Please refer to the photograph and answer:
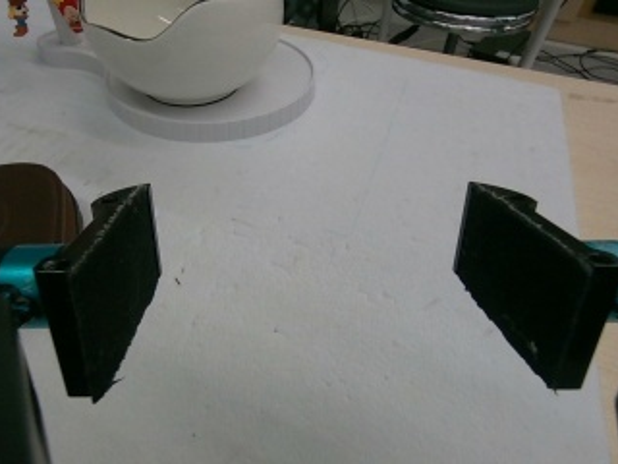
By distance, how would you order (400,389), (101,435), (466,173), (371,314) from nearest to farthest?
(101,435), (400,389), (371,314), (466,173)

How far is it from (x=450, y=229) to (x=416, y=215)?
0.067 ft

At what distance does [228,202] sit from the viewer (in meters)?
0.25

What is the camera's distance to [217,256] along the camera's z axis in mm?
217

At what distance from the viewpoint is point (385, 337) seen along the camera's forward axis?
193 millimetres

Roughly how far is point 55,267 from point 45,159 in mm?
238

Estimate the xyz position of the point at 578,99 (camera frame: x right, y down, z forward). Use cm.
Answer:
(24.9, -12.3, 41.0)

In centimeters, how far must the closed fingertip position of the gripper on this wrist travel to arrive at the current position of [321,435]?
8.5

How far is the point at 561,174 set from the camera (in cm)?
29.3

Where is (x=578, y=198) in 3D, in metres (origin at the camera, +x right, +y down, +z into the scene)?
(0.183, -0.023, 0.301)

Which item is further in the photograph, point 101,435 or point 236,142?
point 236,142

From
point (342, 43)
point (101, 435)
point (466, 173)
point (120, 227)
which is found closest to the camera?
point (120, 227)

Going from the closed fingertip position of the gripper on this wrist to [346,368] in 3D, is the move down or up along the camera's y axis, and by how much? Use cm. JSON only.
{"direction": "down", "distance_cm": 5.1}

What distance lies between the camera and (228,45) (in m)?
0.25

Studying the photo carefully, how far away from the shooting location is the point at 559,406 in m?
0.18

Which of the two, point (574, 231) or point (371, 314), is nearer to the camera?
point (371, 314)

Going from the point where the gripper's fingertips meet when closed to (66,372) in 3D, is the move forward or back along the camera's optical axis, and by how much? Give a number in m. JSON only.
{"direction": "back", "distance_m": 0.041}

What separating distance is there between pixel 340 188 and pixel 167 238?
0.359 ft

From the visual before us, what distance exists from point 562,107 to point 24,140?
1.466ft

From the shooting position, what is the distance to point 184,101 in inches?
11.10

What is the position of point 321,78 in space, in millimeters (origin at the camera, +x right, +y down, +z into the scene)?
(10, -134, 367)

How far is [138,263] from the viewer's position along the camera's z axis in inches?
3.80

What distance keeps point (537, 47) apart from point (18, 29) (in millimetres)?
1910

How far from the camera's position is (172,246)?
0.22m

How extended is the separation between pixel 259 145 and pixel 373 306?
0.14m

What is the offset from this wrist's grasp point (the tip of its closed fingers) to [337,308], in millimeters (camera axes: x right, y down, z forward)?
(14, 30, 88)

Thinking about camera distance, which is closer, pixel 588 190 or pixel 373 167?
pixel 373 167
